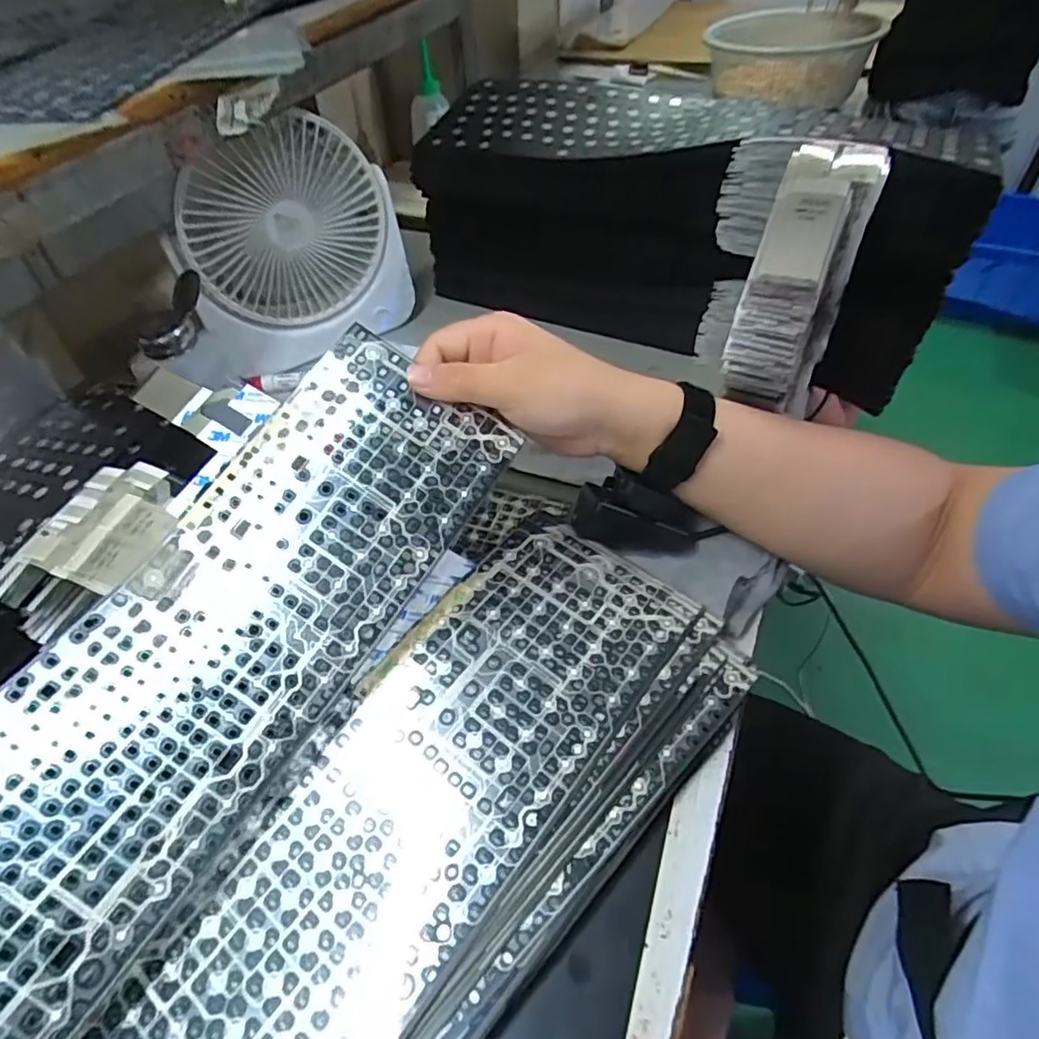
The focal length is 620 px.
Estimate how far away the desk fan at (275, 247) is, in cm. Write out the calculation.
Opposite edges: (293, 107), (293, 369)
Real size ≈ 22.3 cm
Size in pixels = 369 − 107 = 262 px
Depth = focal length × real size ÷ size in pixels = 620 × 22.3 ÷ 262 = 52.8 cm
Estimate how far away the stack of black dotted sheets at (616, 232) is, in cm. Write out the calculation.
Opposite edges: (426, 201), (749, 259)
Real size ≈ 29.5 cm
Size in pixels = √((749 − 426)² + (259 − 201)²) = 328 px
Depth = focal length × real size ÷ size in pixels = 620 × 29.5 ÷ 328 = 55.8 cm
